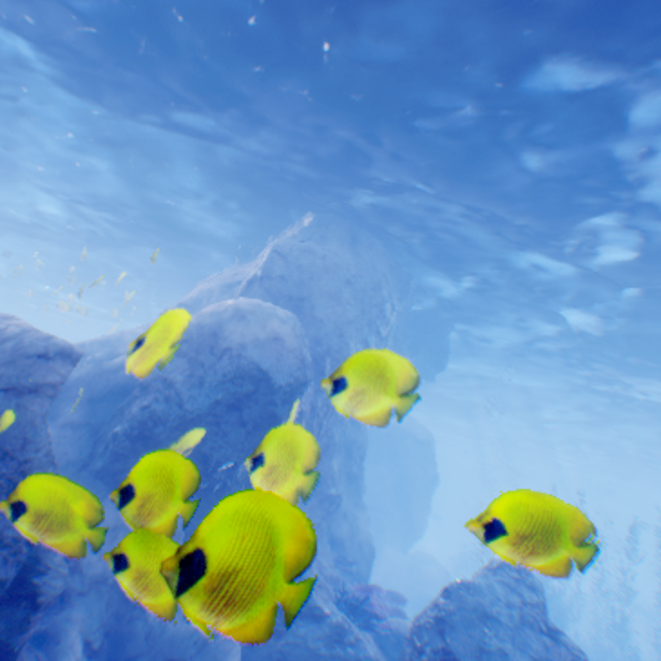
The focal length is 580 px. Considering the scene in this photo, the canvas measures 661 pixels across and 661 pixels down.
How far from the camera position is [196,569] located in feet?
7.13

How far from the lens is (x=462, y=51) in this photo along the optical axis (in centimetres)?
962

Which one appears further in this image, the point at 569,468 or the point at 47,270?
the point at 569,468

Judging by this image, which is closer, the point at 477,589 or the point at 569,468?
the point at 477,589

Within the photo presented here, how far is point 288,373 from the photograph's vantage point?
10778 mm

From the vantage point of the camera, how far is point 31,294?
83.1ft

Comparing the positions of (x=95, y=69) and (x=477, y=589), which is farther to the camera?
(x=95, y=69)

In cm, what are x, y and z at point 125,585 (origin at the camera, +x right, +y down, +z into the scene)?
(-100, 121, 285)

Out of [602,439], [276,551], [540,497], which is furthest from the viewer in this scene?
[602,439]

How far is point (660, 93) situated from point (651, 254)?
21.3 feet

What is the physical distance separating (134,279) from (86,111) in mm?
16856

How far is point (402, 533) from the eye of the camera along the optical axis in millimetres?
35265

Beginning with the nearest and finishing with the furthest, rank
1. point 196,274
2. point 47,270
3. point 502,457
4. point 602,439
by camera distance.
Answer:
point 196,274
point 47,270
point 602,439
point 502,457

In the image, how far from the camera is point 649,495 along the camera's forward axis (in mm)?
70247

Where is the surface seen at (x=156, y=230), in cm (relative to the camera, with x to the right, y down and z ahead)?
(-677, -389, 2136)

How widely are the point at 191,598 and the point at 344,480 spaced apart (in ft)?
57.8

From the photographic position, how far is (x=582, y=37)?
29.5ft

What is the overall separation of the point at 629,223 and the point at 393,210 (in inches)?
211

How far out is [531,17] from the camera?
28.6ft

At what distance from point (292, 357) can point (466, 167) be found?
5.99 m

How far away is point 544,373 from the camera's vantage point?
29743mm

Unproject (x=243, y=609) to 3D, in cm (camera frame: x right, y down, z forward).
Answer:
(-33, 98, 222)

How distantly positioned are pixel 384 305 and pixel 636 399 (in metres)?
18.6
